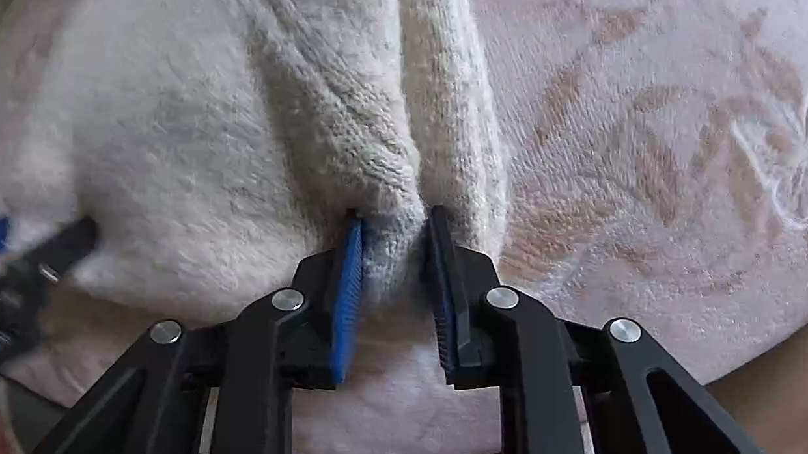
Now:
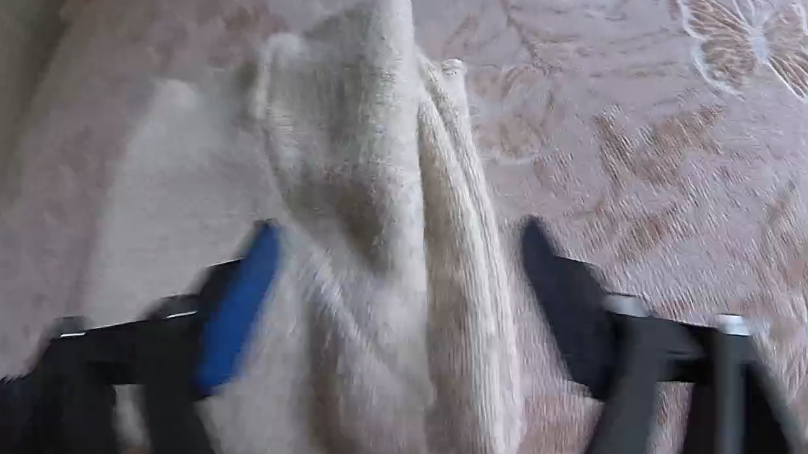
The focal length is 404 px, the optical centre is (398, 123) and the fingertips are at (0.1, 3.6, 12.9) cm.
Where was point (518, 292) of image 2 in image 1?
[490, 62]
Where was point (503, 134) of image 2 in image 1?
out of view
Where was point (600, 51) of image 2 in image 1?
out of view
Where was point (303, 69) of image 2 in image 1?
out of view
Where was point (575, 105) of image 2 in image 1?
out of view
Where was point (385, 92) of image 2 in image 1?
out of view
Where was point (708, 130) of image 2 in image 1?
out of view
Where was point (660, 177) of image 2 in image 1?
out of view
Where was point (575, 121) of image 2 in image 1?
out of view
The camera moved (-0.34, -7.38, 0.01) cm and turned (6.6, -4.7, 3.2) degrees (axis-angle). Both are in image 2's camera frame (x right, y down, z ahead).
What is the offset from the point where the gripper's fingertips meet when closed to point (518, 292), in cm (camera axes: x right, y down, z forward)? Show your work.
In image 1: (490, 62)
Lens distortion: too large to triangulate
Estimated depth ≈ 14.3 cm
Right of the camera ≈ 4.7 cm
Down from the camera ≈ 6.6 cm
Offset = (right, down, depth) − fingertips = (4.7, 6.6, 14.3) − (0.1, 3.6, 12.9) = (4.6, 3.0, 1.4) cm
Is that point where the fingertips would close? no
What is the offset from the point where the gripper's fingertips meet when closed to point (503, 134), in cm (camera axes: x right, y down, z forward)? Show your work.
In image 1: out of view, so can't triangulate
Estimated depth ≈ 18.9 cm
Right of the camera = (x − centre x) × depth ÷ focal length = (503 − 398) × 18.9 ÷ 404 = 4.9 cm
Down from the camera = (y − centre y) × depth ÷ focal length = (134 − 123) × 18.9 ÷ 404 = 0.5 cm
Offset = (right, down, depth) − fingertips = (4.9, 0.5, 18.9) − (0.1, 3.6, 12.9) = (4.8, -3.1, 6.0) cm
Is that point where the fingertips would close? no
